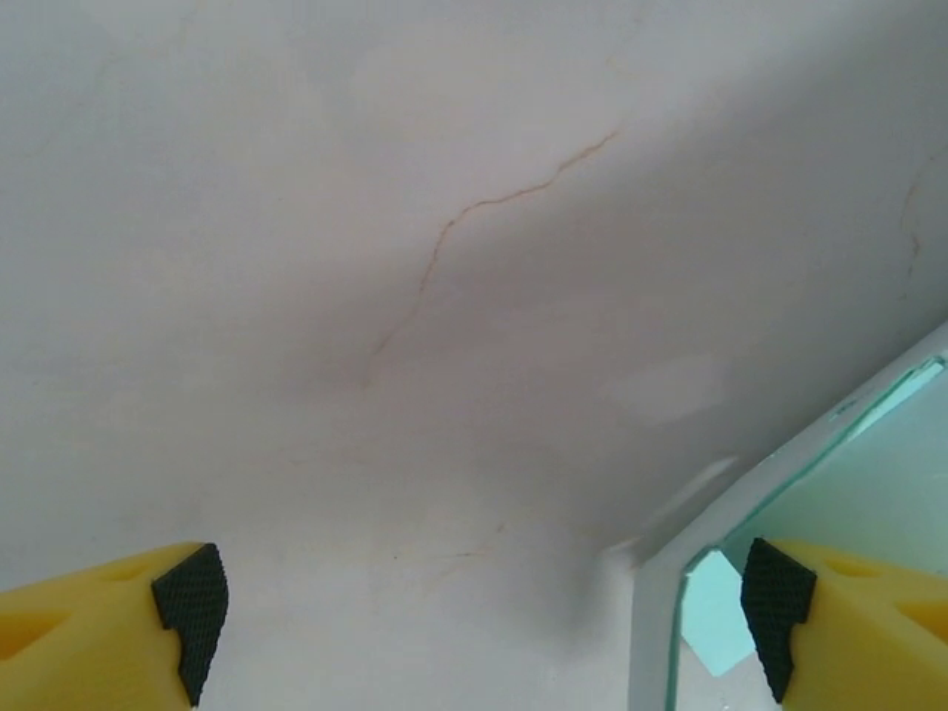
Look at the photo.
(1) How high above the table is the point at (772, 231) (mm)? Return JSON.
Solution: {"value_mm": 0}
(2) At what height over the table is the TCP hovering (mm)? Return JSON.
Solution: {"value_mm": 93}
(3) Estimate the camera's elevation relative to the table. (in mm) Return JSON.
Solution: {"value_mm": 192}
